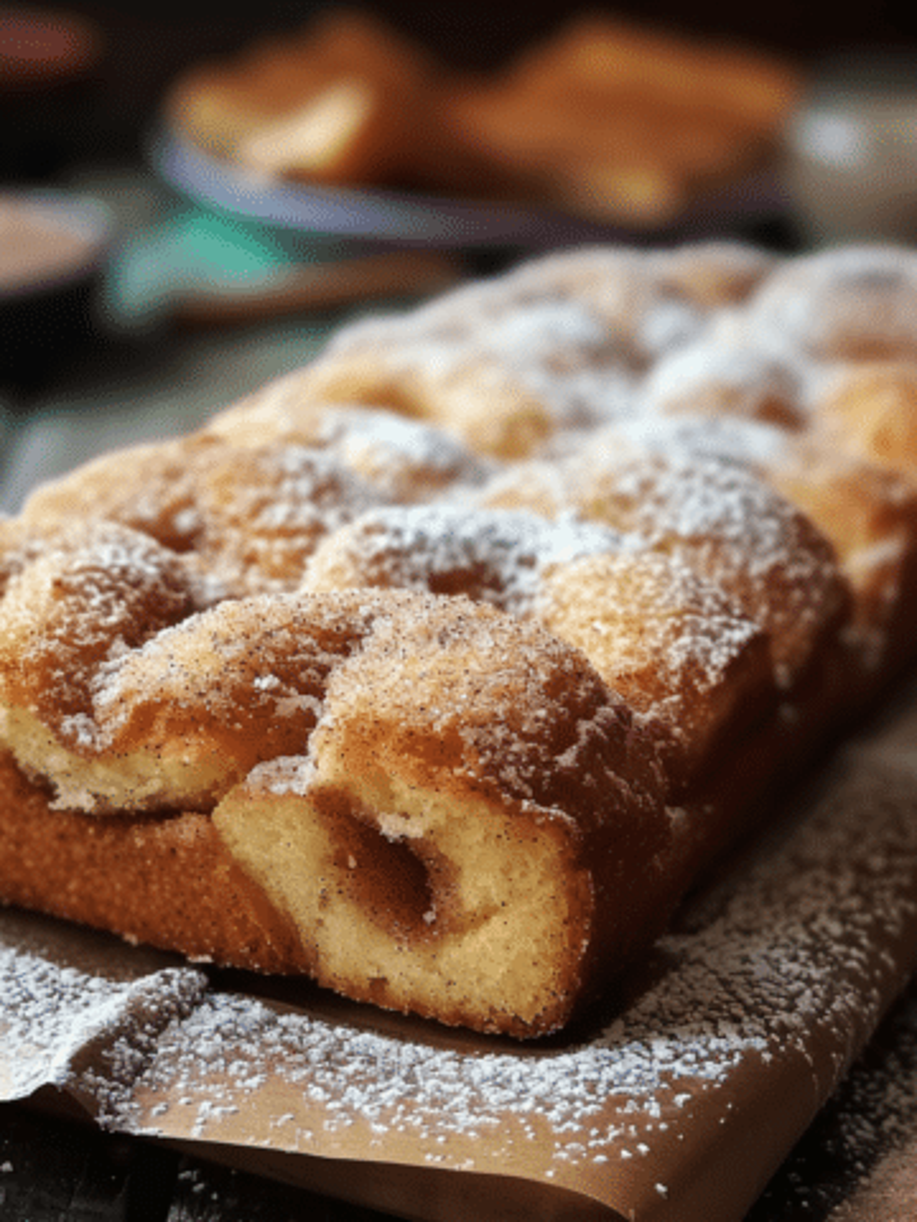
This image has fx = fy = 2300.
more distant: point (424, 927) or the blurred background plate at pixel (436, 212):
The blurred background plate at pixel (436, 212)
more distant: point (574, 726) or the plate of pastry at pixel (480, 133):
The plate of pastry at pixel (480, 133)
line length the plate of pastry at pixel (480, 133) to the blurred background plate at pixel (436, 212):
7 centimetres
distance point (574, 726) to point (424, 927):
5 centimetres
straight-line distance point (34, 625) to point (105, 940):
7 centimetres
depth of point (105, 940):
49 centimetres
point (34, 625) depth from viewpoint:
49 centimetres
